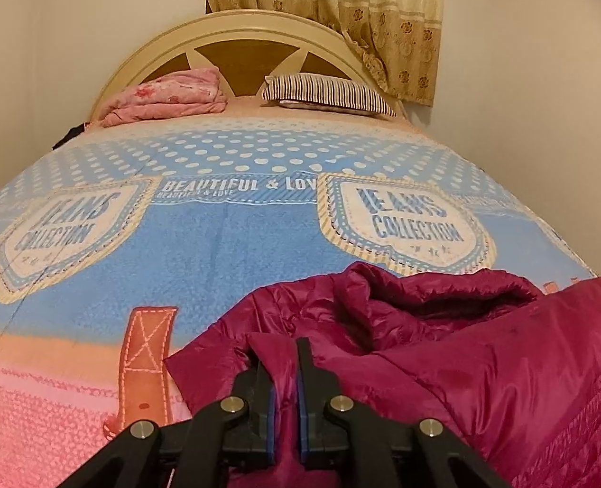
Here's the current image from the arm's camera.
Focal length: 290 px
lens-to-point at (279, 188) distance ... 50.2 cm.
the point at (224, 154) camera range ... 64.0 cm.
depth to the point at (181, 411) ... 17.8 cm.
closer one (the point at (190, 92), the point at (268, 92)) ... The point at (190, 92).
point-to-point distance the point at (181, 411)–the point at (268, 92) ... 134.3 cm.
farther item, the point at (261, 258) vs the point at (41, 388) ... The point at (261, 258).
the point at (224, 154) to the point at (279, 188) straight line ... 22.4 cm.
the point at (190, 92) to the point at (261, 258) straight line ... 106.9 cm.
